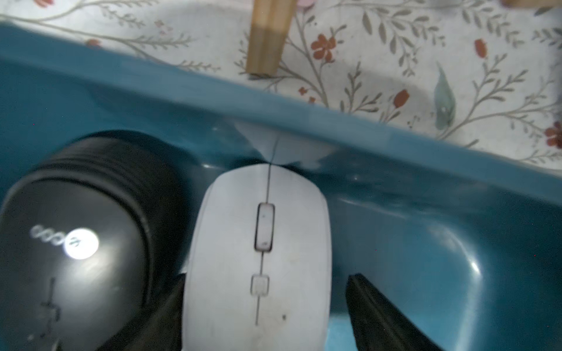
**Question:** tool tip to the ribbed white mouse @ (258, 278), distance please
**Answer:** About 2.8 cm straight-line.

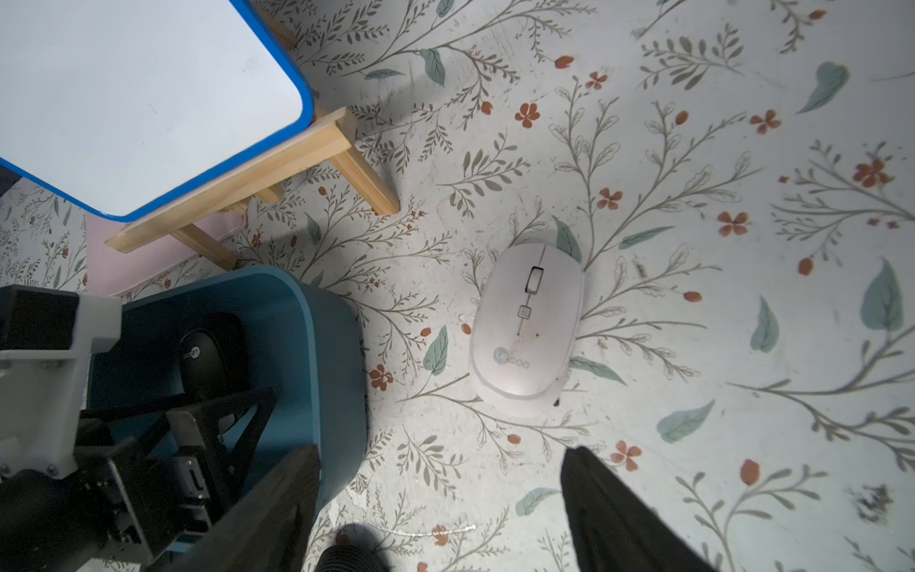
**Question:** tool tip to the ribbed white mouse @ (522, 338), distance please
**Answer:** About 10.0 cm straight-line.

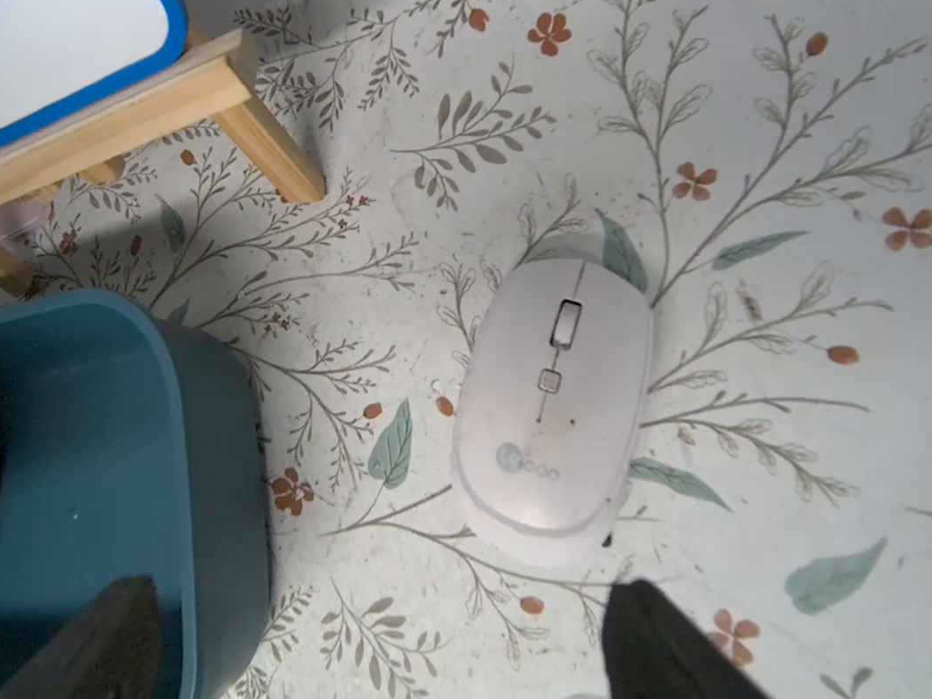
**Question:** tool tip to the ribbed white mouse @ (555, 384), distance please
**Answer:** About 11.5 cm straight-line.

